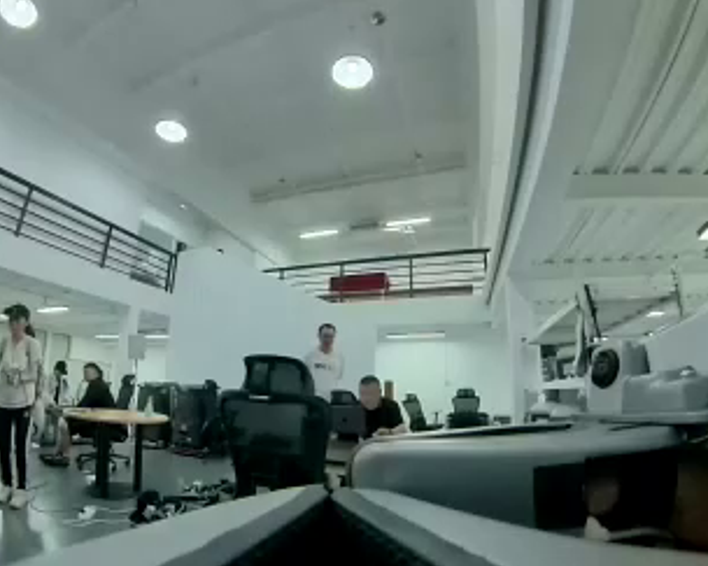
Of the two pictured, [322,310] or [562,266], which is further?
[322,310]

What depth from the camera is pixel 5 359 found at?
2.063m

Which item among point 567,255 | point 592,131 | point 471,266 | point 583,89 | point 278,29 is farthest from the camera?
point 471,266

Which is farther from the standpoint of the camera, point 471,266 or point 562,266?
point 471,266

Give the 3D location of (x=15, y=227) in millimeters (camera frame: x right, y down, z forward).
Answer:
(-4706, -906, 3702)

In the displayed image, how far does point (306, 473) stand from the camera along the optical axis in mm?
1214

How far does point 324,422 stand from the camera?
47.62 inches

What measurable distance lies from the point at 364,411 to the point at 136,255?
5.472m

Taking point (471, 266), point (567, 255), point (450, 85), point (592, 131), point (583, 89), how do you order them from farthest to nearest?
point (471, 266) → point (450, 85) → point (567, 255) → point (592, 131) → point (583, 89)

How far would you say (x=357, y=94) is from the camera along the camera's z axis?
18.953 feet

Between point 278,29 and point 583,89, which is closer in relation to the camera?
point 583,89

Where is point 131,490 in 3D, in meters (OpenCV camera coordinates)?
(-2.130, 1.983, 2.669)

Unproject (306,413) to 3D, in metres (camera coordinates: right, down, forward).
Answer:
(-0.172, 0.478, 1.226)

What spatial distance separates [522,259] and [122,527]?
4181 mm

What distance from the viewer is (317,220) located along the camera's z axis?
9.790 m

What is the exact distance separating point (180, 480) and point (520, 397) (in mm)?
3746

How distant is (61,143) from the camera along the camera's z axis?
4472mm

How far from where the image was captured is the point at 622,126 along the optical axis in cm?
193.0

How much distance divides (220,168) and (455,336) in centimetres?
622.0

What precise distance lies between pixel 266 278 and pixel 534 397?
14.212 feet

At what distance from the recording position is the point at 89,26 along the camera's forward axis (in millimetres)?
3939

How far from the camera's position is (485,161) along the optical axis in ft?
19.362

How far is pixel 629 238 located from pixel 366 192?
20.108ft
